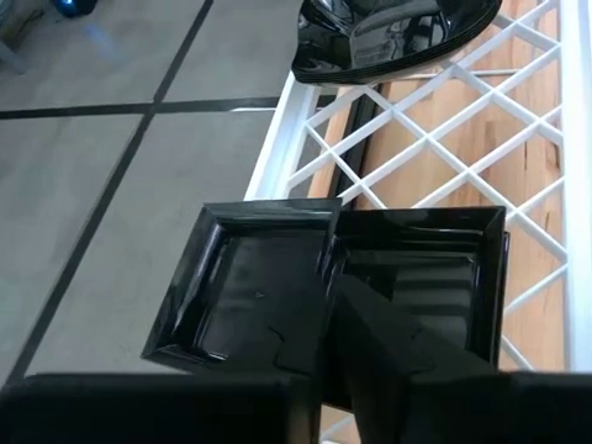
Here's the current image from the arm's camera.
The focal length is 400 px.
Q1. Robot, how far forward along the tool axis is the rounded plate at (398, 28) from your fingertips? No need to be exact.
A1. 100 millimeters

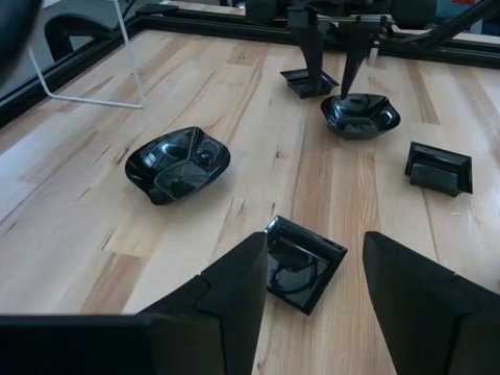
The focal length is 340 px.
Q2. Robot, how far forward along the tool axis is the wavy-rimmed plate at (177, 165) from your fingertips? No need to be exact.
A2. 192 millimeters

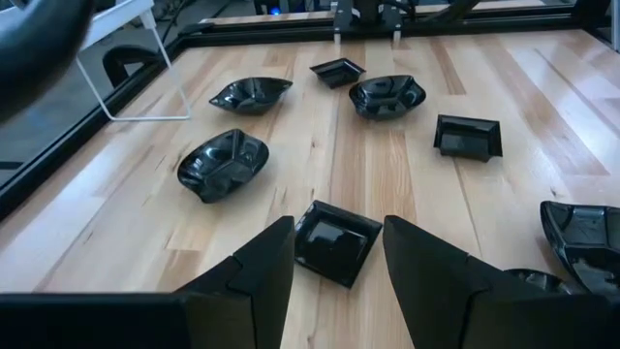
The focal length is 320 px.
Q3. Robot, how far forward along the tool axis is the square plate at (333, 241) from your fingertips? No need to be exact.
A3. 119 millimeters

